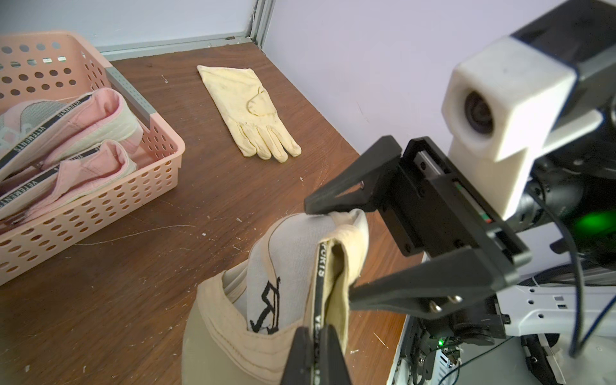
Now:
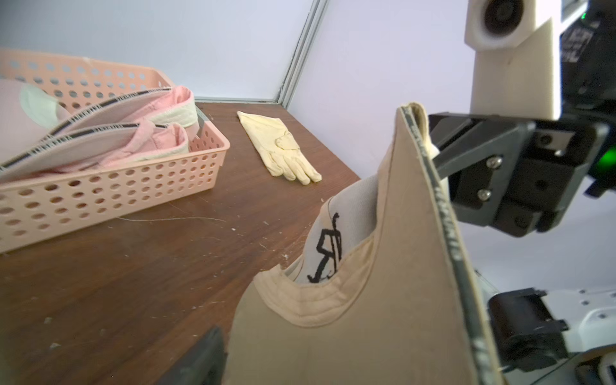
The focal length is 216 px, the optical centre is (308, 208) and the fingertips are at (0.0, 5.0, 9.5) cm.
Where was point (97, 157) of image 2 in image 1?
[22, 212]
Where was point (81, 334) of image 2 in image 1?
[64, 375]
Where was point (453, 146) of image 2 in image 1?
[400, 276]
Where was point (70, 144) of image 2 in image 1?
out of view
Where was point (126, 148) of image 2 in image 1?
[53, 195]
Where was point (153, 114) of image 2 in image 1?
[76, 139]
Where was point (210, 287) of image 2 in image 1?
[185, 304]
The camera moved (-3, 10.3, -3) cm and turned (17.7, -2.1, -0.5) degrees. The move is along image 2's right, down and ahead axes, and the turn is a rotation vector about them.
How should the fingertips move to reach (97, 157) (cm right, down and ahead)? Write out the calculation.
Match in image 1: (22, 212)
Lens distortion: small
Without the rotation = (22, 212) rotated by (-17.7, 2.1, 0.5) degrees = (28, 277)
Disparity in y = 277 - 157 = 120 px
Pixels from centre = 277 - 208 = 69 px
Depth = (focal length * move down - pixels from centre * move ahead) / disparity = (216 * 10.3 - 69 * (-3)) / 120 = (2224.8 - (-207)) / 120 = 2431.8 / 120 = 20.3 cm
Right of the camera: about -19.9 cm
Down from the camera: about -4.6 cm
From the fingertips = (right, down, depth) - fingertips = (-19.9, -4.6, 20.3) - (0.0, 5.0, 9.5) = (-19.9, -9.6, 10.8) cm
Is that point where the fingertips would close? no
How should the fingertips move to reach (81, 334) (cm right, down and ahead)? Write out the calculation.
Match in image 1: (64, 375)
Lens distortion: small
Without the rotation = (64, 375) rotated by (-17.7, 2.1, 0.5) degrees = (-6, 503)
Disparity in y = 503 - 334 = 169 px
Pixels from centre = 503 - 208 = 295 px
Depth = (focal length * move down - pixels from centre * move ahead) / disparity = (216 * 10.3 - 295 * (-3)) / 169 = (2224.8 - (-885)) / 169 = 3109.8 / 169 = 18.4 cm
Right of the camera: about -19.5 cm
Down from the camera: about 10.0 cm
From the fingertips = (right, down, depth) - fingertips = (-19.5, 10.0, 18.4) - (0.0, 5.0, 9.5) = (-19.5, 5.0, 8.9) cm
Is that point where the fingertips would close? no
